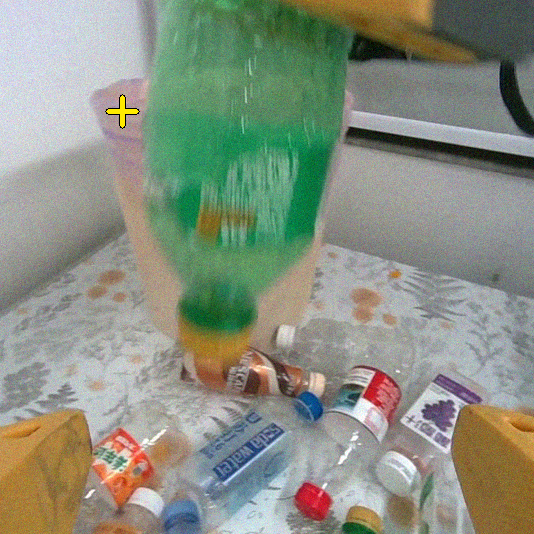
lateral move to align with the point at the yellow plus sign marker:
left 137 millimetres
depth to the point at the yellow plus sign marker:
409 millimetres
